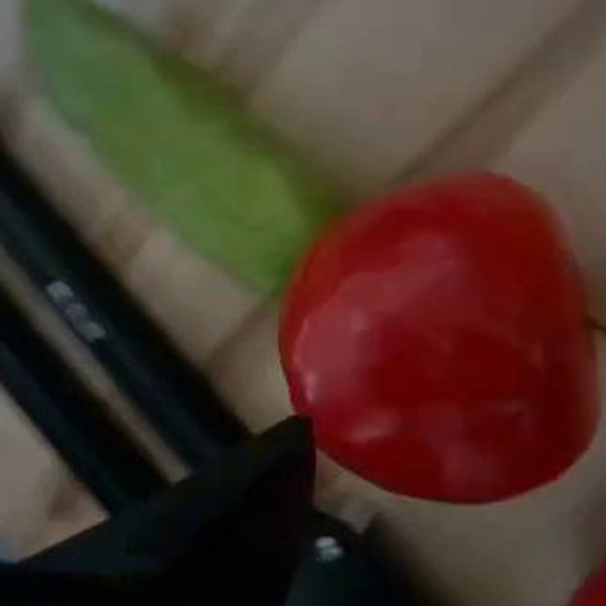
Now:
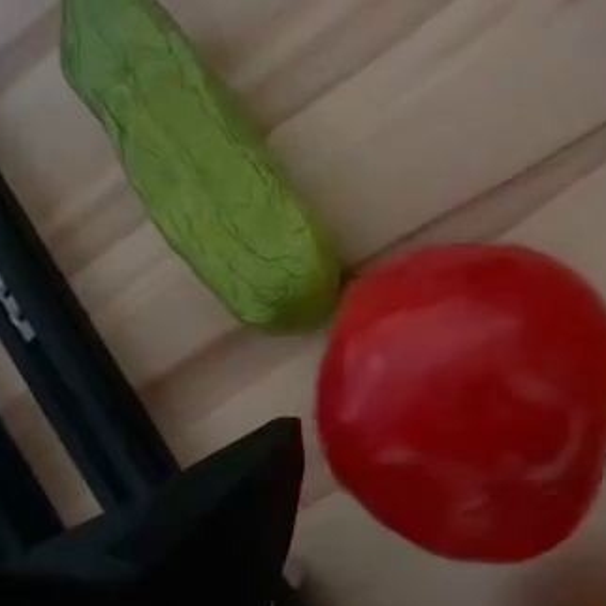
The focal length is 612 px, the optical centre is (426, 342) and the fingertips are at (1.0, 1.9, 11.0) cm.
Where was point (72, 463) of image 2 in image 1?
[157, 442]
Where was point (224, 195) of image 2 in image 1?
[205, 177]
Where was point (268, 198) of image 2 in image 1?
[243, 170]
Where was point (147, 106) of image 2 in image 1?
[119, 115]
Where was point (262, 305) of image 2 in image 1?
[266, 272]
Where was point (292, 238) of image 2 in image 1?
[275, 202]
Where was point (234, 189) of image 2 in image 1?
[211, 169]
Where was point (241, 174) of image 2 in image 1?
[214, 153]
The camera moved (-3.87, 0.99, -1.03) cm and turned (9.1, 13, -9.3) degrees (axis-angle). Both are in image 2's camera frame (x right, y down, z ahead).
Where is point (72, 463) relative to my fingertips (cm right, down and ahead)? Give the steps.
Match in image 1: (157, 442)
Lens distortion: small
Without the rotation = (157, 442) rotated by (-9.1, -13, 9.3) degrees = (-70, 501)
Shift in x = -70 - 72 = -142 px
Pixels from centre = -70 - 426 = -496 px
Depth = (focal length * move right - pixels from centre * move ahead) / shift = (612 * (-3.87) - (-496) * (-1.03)) / (-142) = (-2368.44 - 510.88) / (-142) = -2879.32 / (-142) = 20.3 cm
Right of the camera: about -11.9 cm
Down from the camera: about 4.1 cm
Offset = (right, down, depth) - fingertips = (-11.9, 4.1, 20.3) - (1.0, 1.9, 11.0) = (-12.9, 2.2, 9.3) cm
Between the fingers? no
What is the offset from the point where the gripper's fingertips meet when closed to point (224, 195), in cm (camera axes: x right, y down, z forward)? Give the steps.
Match in image 1: (205, 177)
Lens distortion: small
Without the rotation = (205, 177) rotated by (-9.1, -13, 9.3) degrees = (69, 218)
Shift in x = 69 - 224 = -155 px
Pixels from centre = 69 - 426 = -357 px
Depth = (focal length * move right - pixels from centre * move ahead) / shift = (612 * (-3.87) - (-357) * (-1.03)) / (-155) = (-2368.44 - 367.71) / (-155) = -2736.15 / (-155) = 17.7 cm
Right of the camera = (x - centre x) * depth / focal length = (224 - 426) * 17.7 / 612 = -5.8 cm
Down from the camera = (y - centre y) * depth / focal length = (195 - 342) * 17.7 / 612 = -4.3 cm
Offset = (right, down, depth) - fingertips = (-5.8, -4.3, 17.7) - (1.0, 1.9, 11.0) = (-6.8, -6.2, 6.7) cm
Between the fingers? no
